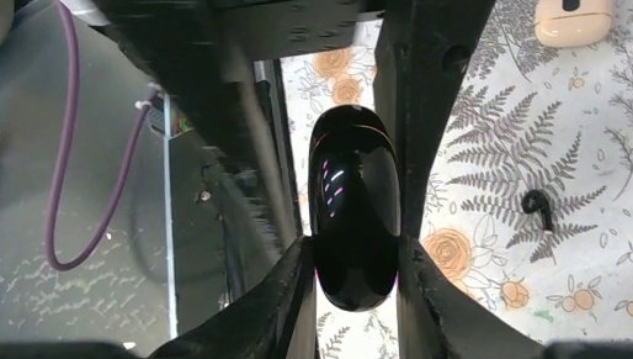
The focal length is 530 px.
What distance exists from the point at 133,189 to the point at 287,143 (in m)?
0.19

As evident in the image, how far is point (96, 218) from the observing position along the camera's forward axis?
0.59m

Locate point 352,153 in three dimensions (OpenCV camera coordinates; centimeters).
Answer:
(0.9, -0.6, 13.2)

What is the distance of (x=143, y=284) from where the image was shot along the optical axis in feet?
1.71

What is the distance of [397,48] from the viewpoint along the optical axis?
0.13m

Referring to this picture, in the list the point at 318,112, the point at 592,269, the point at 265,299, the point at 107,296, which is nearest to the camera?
the point at 265,299

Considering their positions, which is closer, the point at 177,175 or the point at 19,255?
the point at 177,175

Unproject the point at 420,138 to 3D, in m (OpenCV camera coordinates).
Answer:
(0.029, -0.011, 0.146)

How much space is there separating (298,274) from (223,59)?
5.2cm

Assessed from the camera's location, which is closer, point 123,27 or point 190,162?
point 123,27

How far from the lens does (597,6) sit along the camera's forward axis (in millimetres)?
363

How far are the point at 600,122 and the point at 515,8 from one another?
4.81 inches

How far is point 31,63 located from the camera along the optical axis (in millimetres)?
755

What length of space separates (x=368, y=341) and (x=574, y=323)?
14.5cm

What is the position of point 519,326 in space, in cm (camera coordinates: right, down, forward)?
(13.6, 9.8, 34.6)

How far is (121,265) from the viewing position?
543mm

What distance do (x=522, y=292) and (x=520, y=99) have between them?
5.73 inches

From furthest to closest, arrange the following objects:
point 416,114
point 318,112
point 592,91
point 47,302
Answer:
point 47,302, point 318,112, point 592,91, point 416,114

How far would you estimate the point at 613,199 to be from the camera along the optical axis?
0.34 m

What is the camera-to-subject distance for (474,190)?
39.0cm

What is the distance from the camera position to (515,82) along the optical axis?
401 mm

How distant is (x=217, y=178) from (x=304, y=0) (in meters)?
0.38
